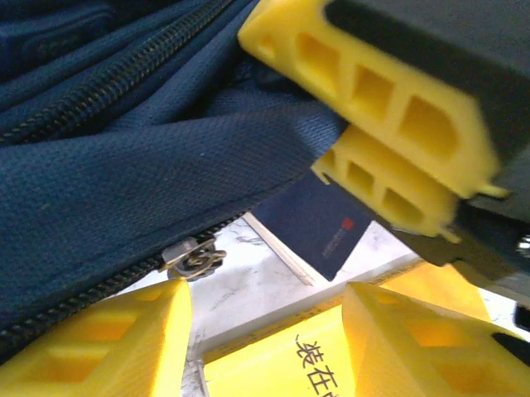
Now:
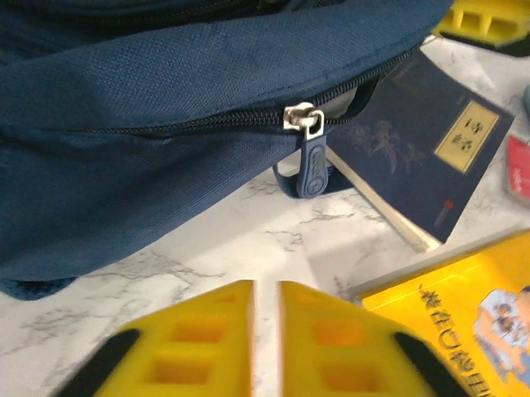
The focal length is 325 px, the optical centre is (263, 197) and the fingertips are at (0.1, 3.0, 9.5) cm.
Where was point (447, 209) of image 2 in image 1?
[344, 231]
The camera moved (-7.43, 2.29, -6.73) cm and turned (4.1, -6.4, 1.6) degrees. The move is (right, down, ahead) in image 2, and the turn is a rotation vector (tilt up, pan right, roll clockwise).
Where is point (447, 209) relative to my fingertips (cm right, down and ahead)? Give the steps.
In image 1: (344, 231)
Lens distortion: small
Without the rotation = (344, 231) rotated by (-4.1, 6.4, -1.6) degrees = (386, 253)
Disparity in x = 386 - 447 = -61 px
Pixels from centre = 386 - 263 = 123 px
Depth = (focal length · move right - pixels from centre · move ahead) / disparity = (325 · (-7.43) - 123 · (-6.73)) / (-61) = (-2414.75 - (-827.79)) / (-61) = -1586.96 / (-61) = 26.0 cm
Right of the camera = (x - centre x) · depth / focal length = (447 - 263) · 26.0 / 325 = 14.7 cm
Down from the camera = (y - centre y) · depth / focal length = (209 - 197) · 26.0 / 325 = 1.0 cm
Offset = (right, down, depth) - fingertips = (14.7, 1.0, 26.0) - (0.1, 3.0, 9.5) = (14.6, -2.0, 16.5) cm
Is that point where the fingertips would close? no
